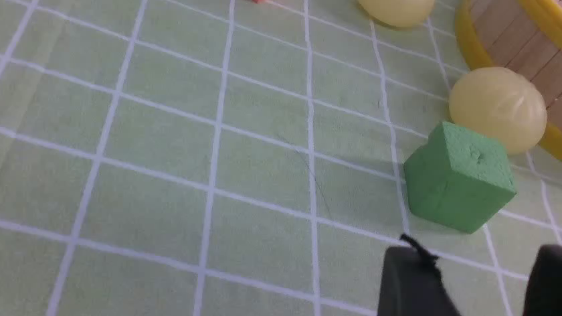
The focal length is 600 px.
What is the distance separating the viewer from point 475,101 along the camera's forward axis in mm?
341

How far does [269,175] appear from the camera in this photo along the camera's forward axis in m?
0.270

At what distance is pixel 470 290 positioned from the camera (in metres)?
0.278

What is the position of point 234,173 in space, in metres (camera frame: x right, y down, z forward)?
(-0.020, 0.007, 0.262)

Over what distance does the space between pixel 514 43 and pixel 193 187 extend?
0.238m

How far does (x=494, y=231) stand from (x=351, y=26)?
0.151 metres

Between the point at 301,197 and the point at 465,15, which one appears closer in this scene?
the point at 301,197

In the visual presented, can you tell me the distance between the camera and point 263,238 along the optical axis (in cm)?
24.7

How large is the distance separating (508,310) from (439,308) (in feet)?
0.674

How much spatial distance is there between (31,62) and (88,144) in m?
0.048

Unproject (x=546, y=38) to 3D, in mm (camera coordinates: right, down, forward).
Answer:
(154, -70, 362)

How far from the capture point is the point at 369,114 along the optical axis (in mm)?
329

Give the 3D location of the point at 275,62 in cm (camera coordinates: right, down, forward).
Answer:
(-0.3, -5.1, 32.3)

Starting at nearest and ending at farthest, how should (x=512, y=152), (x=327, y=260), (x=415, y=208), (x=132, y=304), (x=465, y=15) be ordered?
(x=132, y=304) → (x=327, y=260) → (x=415, y=208) → (x=512, y=152) → (x=465, y=15)

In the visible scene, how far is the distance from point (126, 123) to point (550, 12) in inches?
10.03

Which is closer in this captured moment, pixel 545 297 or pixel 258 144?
pixel 545 297

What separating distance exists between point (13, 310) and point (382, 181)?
0.178 m

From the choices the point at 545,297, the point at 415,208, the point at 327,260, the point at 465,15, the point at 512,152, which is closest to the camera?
the point at 545,297

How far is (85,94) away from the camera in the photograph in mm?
254

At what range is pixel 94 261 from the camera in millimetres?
209

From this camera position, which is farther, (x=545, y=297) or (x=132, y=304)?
(x=132, y=304)

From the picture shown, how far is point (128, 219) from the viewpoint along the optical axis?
225 mm

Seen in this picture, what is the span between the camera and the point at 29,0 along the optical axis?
0.274 meters
